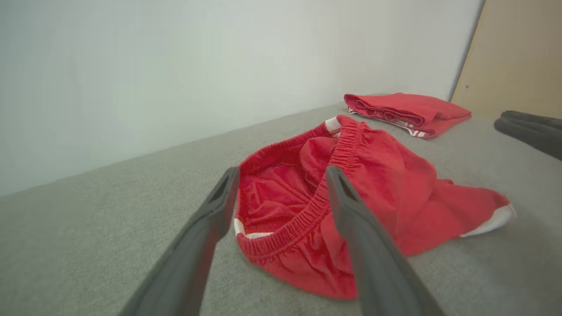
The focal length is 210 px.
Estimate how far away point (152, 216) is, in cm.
22.7
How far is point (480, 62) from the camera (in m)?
1.060
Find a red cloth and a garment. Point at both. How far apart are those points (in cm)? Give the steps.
Red cloth: at (428, 210), depth ≈ 21.3 cm
Garment: at (424, 114), depth ≈ 36.3 cm
Gap in the image plane ≈ 16.7 cm
Depth gap = 36.3 - 21.3 = 15.0 cm
Straight-line distance = sqrt(gap in the image plane^2 + depth gap^2) = sqrt(16.7^2 + 15.0^2) = 22.4 cm
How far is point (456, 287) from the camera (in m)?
0.173
